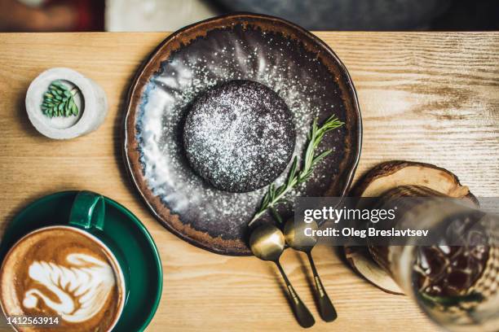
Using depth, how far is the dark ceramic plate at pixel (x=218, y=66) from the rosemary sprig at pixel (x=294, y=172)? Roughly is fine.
121 mm

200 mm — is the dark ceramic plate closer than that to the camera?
no

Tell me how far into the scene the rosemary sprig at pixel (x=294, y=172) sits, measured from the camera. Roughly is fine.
508 mm

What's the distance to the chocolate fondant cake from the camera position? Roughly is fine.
499 mm

